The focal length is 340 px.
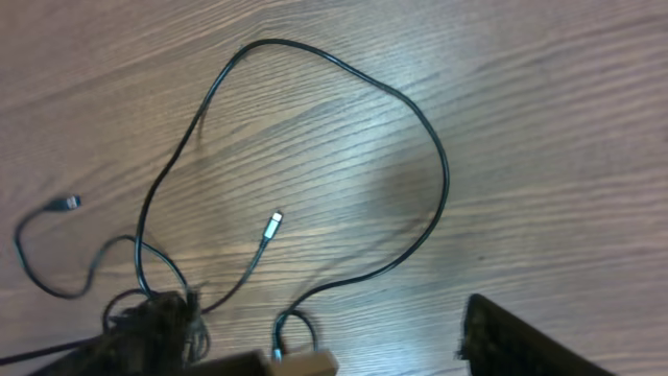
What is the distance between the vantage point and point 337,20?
0.314 metres

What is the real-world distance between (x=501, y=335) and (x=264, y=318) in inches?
13.09

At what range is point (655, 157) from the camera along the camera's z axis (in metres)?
0.280

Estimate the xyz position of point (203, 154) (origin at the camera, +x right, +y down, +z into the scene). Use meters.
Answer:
(-0.135, -0.034, 0.357)

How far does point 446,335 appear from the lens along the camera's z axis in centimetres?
33.3

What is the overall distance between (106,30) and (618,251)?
54.6cm

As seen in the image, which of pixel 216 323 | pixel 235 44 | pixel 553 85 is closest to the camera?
pixel 553 85

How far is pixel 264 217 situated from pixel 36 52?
32.4cm

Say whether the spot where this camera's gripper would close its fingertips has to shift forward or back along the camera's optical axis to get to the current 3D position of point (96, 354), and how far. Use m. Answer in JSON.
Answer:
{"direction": "back", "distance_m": 0.036}

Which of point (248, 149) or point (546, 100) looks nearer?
point (546, 100)

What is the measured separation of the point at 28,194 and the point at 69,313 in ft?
0.508

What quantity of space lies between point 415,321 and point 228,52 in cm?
32.8

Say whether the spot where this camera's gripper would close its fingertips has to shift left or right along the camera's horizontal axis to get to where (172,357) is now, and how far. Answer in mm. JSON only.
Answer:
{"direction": "left", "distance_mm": 39}

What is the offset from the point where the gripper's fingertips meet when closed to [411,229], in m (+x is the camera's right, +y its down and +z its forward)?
(0.078, 0.007, 0.231)

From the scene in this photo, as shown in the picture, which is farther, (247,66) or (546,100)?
(247,66)

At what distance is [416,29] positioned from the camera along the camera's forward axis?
0.992 ft

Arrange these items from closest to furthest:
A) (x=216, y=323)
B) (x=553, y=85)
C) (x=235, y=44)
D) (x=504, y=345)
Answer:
(x=504, y=345), (x=553, y=85), (x=235, y=44), (x=216, y=323)

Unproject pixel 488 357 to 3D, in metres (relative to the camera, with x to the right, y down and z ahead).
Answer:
(0.038, 0.041, 0.081)

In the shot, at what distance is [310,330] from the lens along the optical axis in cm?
36.0

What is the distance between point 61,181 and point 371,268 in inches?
14.73

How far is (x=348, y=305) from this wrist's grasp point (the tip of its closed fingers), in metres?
0.269

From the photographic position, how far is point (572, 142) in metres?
0.290

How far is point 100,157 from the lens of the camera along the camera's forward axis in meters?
0.381

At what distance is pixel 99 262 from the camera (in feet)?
1.311

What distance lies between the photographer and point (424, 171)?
317mm

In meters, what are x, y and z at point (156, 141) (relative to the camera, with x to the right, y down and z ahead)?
(-0.190, -0.048, 0.365)
